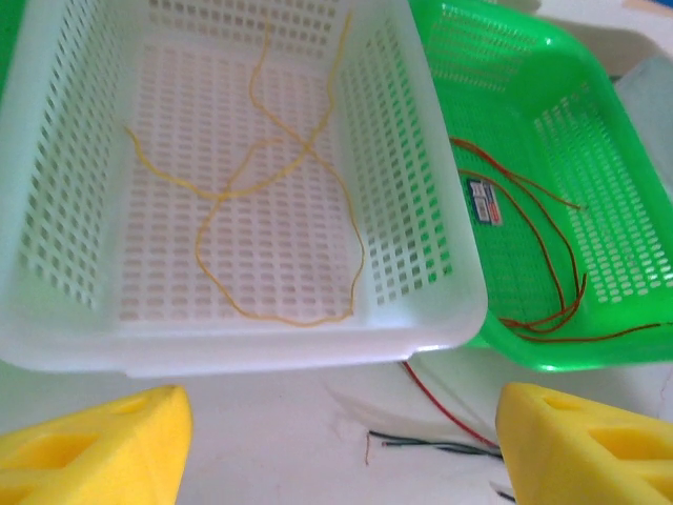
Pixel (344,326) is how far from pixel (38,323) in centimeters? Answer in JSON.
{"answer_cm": 20.2}
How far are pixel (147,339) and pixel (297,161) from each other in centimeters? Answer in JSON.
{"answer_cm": 22.9}
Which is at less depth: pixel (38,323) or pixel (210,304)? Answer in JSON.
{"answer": "pixel (38,323)"}
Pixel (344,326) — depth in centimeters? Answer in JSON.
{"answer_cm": 32.4}
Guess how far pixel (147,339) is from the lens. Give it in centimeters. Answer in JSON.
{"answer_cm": 18.5}
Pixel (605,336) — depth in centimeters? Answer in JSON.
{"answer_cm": 37.0}
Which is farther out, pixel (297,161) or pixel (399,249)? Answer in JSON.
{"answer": "pixel (297,161)"}
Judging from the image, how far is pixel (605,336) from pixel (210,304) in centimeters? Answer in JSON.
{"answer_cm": 34.3}
